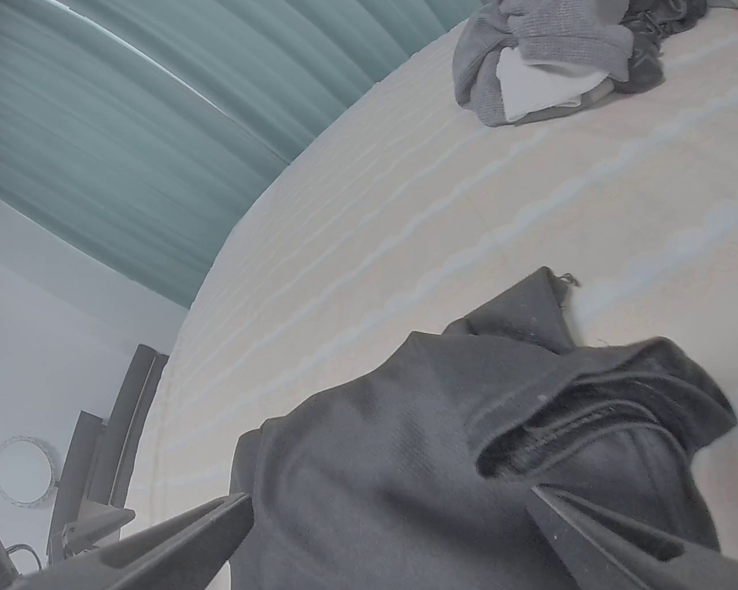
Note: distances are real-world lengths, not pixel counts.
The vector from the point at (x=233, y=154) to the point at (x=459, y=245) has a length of 167 centimeters.
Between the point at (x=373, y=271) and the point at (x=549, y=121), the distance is 20 centimeters.
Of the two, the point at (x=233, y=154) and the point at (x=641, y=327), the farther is the point at (x=233, y=154).
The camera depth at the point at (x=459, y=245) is 21 centimeters.
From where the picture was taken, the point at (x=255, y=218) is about 103 centimeters away.
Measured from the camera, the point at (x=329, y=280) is 32 centimeters away.
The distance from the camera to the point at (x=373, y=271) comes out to 27 centimeters.
